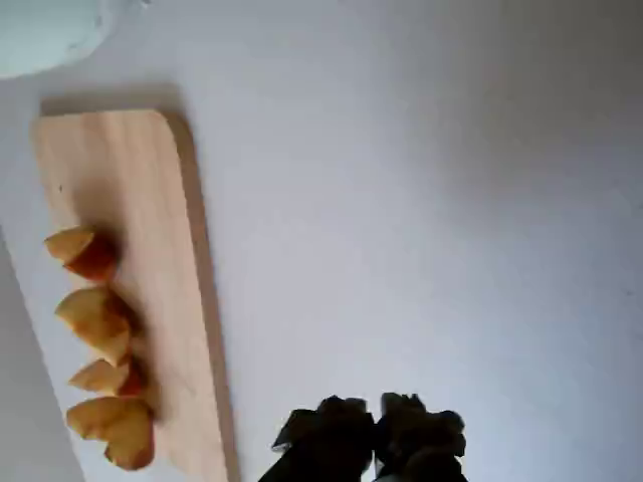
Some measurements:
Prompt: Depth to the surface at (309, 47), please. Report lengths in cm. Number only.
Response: 11.1

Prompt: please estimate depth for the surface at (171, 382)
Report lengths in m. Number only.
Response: 0.225

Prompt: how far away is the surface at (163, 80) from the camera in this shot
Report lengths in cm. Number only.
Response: 15.1

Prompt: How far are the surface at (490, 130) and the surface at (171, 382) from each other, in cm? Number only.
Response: 21.7

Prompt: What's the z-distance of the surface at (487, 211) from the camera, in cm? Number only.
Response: 9.9

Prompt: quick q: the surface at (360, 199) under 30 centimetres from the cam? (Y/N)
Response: Y

